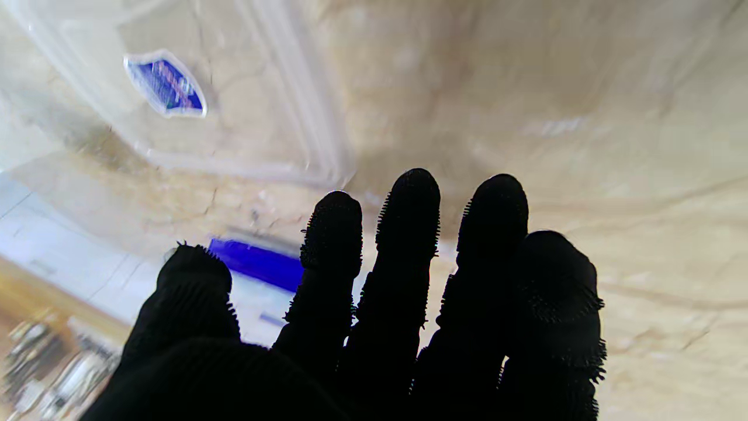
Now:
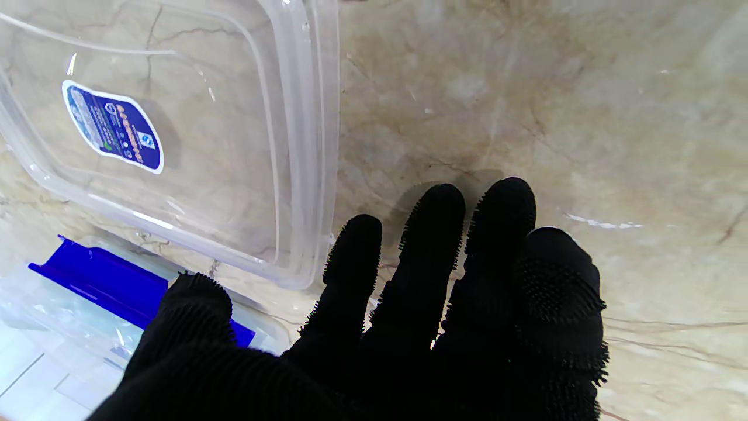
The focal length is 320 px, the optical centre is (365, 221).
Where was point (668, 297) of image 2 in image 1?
[647, 176]
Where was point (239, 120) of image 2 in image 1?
[279, 127]
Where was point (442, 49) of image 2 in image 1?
[377, 38]
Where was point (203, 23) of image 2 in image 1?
[236, 72]
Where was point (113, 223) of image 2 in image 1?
[237, 219]
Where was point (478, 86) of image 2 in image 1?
[411, 55]
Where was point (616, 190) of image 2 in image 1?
[551, 99]
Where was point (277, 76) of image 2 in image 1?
[288, 91]
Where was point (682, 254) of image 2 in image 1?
[637, 136]
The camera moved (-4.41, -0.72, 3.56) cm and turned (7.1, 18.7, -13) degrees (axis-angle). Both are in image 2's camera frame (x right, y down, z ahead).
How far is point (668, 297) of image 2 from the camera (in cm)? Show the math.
Match in image 1: (647, 176)
Lens distortion: small
With the camera's turn undone = (647, 176) rotated by (-7.1, -18.7, 13) degrees = (498, 263)
Parallax in x = 498 - 668 = -170 px
Pixels from centre = 498 - 365 = 133 px
Depth = (focal length * move right - pixels from centre * move ahead) / parallax = (320 * (-4.41) - 133 * 3.56) / (-170) = (-1411.2 - 473.48) / (-170) = -1884.68 / (-170) = 11.1 cm
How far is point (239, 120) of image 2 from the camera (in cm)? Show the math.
Match in image 1: (279, 127)
Lens distortion: small
With the camera's turn undone = (279, 127) rotated by (-7.1, -18.7, 13) degrees = (181, 127)
Parallax in x = 181 - 239 = -58 px
Pixels from centre = 181 - 365 = -184 px
Depth = (focal length * move right - pixels from centre * move ahead) / parallax = (320 * (-4.41) - (-184) * 3.56) / (-58) = (-1411.2 - (-655.04)) / (-58) = -756.16 / (-58) = 13.0 cm
